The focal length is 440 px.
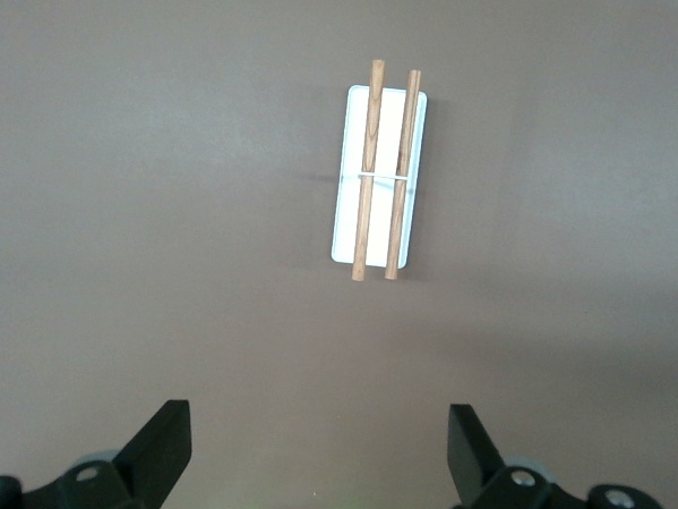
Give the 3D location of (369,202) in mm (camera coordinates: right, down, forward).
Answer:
(34, -57, 487)

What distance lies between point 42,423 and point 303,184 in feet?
1.836

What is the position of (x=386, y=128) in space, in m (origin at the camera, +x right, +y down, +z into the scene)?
(0.064, -0.167, 0.587)

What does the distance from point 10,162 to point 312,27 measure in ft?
1.556

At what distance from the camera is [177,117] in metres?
0.620

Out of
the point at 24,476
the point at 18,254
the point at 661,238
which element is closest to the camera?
the point at 661,238

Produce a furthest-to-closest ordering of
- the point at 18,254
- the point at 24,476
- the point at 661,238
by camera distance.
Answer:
the point at 24,476, the point at 18,254, the point at 661,238

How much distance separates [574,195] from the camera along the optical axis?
1.969ft

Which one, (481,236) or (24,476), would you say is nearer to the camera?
(481,236)

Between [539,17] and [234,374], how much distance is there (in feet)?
2.150

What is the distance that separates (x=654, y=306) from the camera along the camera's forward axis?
61.1 centimetres

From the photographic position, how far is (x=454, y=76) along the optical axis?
1.939ft

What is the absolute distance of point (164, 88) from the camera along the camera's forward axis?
616mm

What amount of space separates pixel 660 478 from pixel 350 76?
74.6 centimetres

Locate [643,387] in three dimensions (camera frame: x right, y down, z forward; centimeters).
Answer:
(44.7, 19.4, 62.5)

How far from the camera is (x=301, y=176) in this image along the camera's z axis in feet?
2.032

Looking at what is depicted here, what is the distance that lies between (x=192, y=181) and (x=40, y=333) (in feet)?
1.108

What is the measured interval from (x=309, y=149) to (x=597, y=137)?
0.393 metres

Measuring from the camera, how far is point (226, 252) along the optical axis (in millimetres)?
639

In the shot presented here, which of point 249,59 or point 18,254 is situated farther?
point 18,254

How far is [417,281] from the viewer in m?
0.628

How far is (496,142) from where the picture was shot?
598 mm
